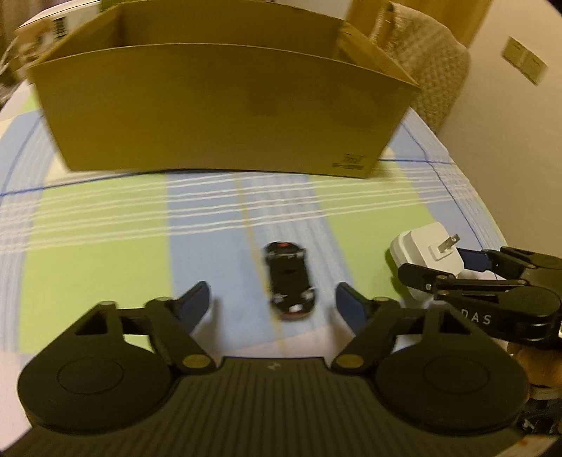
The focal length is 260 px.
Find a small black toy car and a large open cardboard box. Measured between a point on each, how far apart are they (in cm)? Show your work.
Small black toy car: pixel (290, 280), depth ≈ 17.9 cm
Large open cardboard box: pixel (218, 109), depth ≈ 18.8 cm
Difference in the image plane ≈ 13.9 cm
Depth difference = 18.8 - 17.9 = 0.9 cm
Total distance = sqrt(difference in the image plane^2 + depth difference^2) = sqrt(13.9^2 + 0.9^2) = 13.9 cm
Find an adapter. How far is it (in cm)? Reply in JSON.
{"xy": [427, 251], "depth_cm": 19.3}
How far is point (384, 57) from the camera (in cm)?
22.1
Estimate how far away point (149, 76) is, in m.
0.15
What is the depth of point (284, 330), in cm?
18.0
